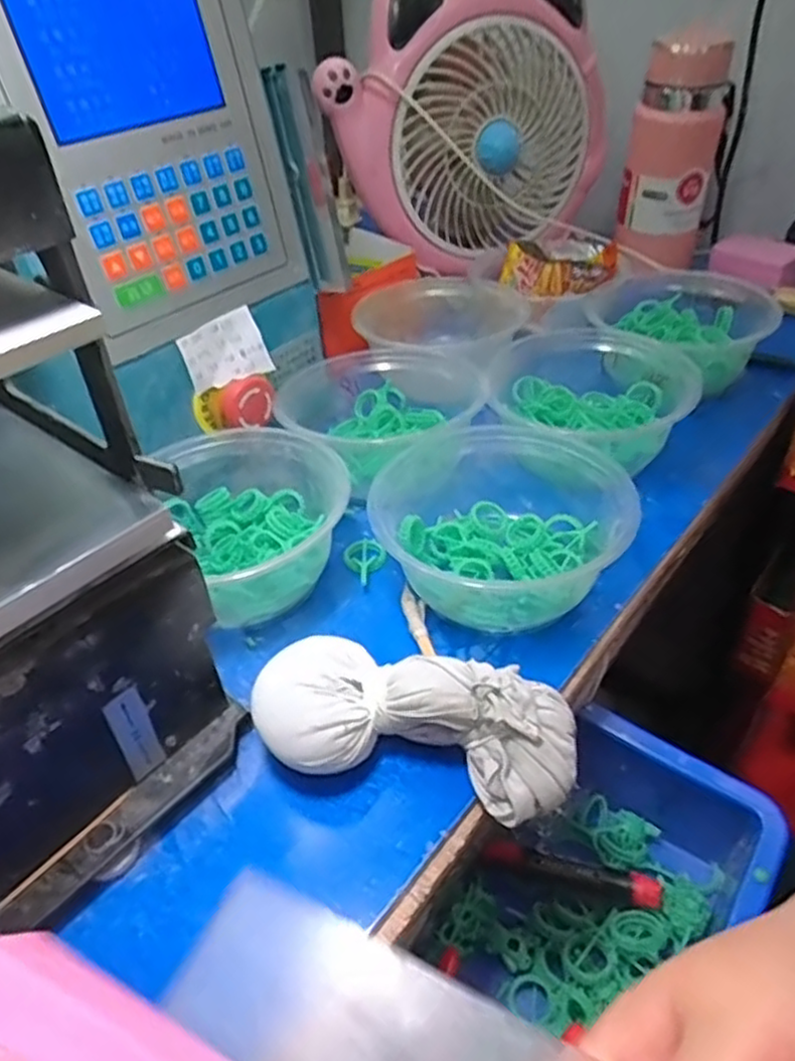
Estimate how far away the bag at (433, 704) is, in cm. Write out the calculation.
Edge pixels: (255, 681), (576, 764)
Real size ≈ 14.7 cm
Size in the image = sqrt((576 - 255)^2 + (764 - 681)^2) = 332 px
Focal length ≈ 710 px
Distance from the camera = focal length * real size / size in the image = 710 * 14.7 / 332 = 31.4 cm
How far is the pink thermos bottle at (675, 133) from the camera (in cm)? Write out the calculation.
Edge pixels: (699, 28), (645, 260)
Real size ≈ 21.0 cm
Size in the image = sqrt((699 - 645)^2 + (260 - 28)^2) = 238 px
Distance from the camera = focal length * real size / size in the image = 710 * 21.0 / 238 = 62.6 cm
